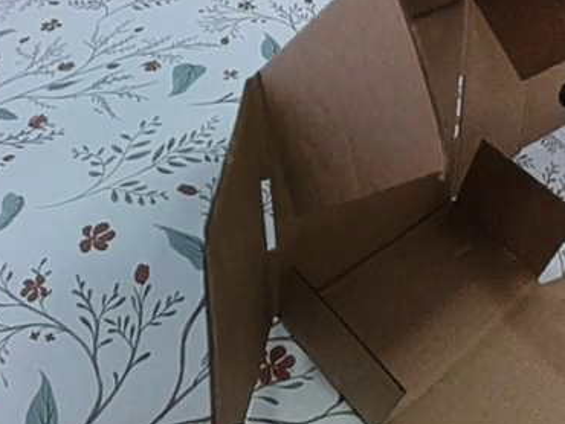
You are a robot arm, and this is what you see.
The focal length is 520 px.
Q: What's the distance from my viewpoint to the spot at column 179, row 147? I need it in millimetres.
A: 258mm.
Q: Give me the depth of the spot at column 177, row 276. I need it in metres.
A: 0.210m.
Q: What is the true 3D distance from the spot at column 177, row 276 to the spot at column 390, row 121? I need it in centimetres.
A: 12.8cm.
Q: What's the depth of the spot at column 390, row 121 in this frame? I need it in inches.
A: 4.4in.
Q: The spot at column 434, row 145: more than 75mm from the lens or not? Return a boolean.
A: True
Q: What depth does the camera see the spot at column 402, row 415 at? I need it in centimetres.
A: 17.7cm.
